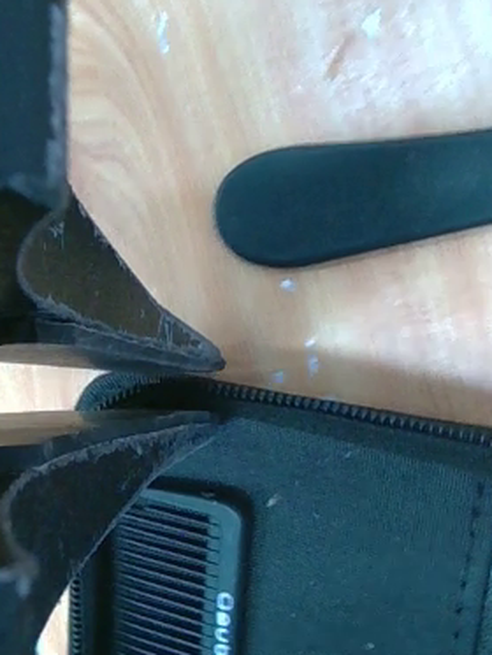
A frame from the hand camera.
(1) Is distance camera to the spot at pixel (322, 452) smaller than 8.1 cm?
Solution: Nope.
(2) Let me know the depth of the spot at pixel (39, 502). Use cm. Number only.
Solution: 6.9
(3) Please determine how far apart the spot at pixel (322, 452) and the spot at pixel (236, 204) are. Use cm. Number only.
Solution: 5.0
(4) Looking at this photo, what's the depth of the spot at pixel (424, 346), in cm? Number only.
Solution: 13.7
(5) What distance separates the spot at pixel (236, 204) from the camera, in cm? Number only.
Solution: 14.6
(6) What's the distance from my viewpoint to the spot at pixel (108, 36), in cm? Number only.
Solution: 15.2
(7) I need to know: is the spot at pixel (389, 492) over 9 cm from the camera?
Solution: Yep.
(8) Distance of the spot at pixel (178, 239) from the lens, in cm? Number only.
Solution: 15.3
